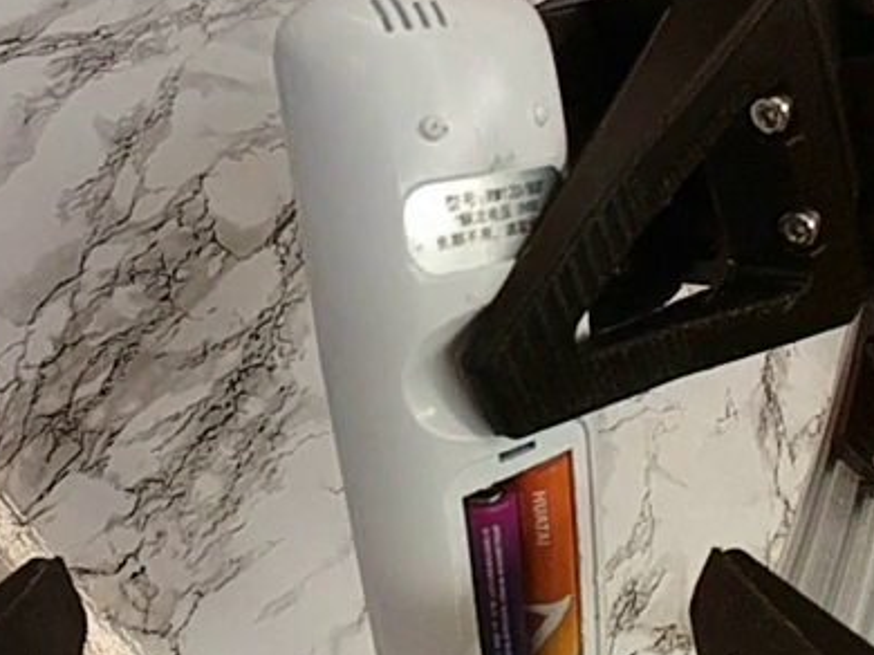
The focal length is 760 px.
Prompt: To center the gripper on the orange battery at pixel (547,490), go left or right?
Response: It's right for the orange battery at pixel (547,490).

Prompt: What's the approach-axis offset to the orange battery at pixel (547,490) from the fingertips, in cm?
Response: About 2 centimetres.

